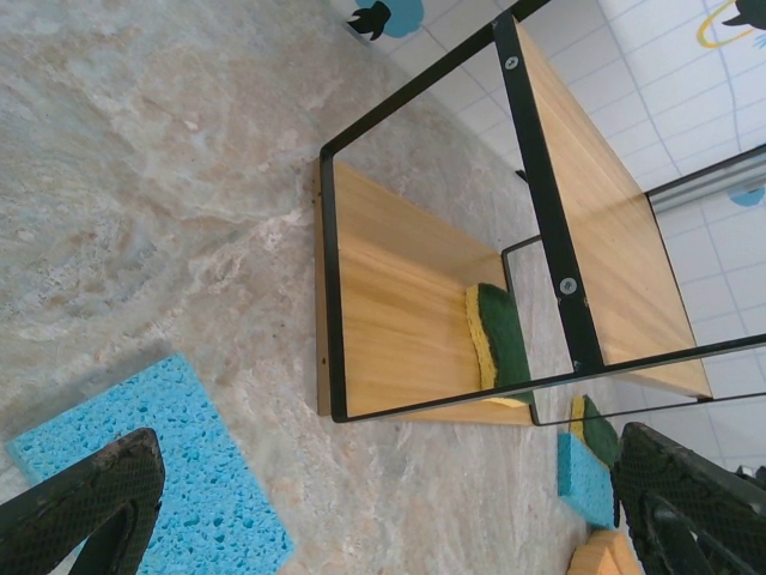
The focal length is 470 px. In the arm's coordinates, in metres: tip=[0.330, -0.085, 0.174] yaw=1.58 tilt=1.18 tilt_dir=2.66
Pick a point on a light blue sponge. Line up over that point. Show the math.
Light blue sponge: at (219, 526)
Going straight down, the gripper lands at: (86, 491)
Gap right in the picture ≈ 0.056 m
Gap up in the picture ≈ -0.013 m
Picture right, in the arm's axes = (cos(yaw), sin(yaw)) = (cos(1.58), sin(1.58)) = (-0.009, 1.000)
Picture up, in the arm's axes = (-sin(yaw), cos(yaw)) = (-1.000, -0.009)
Move = gap right · picture right + gap up · picture up = 0.056 · (-0.009, 1.000) + (-0.013) · (-1.000, -0.009) = (0.012, 0.056) m
Goal = tip + move = (0.330, -0.085) + (0.012, 0.056) = (0.342, -0.029) m
Length of the move = √(0.012² + 0.056²) = 0.057 m
Lined up before the move (within 0.02 m)? 0.057 ≥ 0.02, so no
